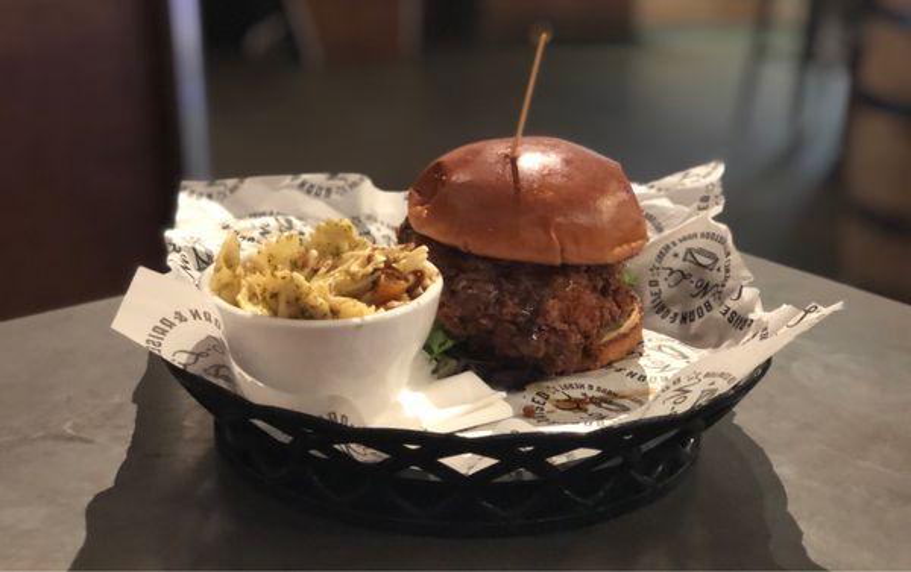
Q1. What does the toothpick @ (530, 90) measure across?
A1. My estimate is 0.3 centimeters.

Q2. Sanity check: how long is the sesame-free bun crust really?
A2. I'd say 10.5 centimeters.

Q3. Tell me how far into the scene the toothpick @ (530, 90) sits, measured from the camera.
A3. Estimated at 74.0 centimeters.

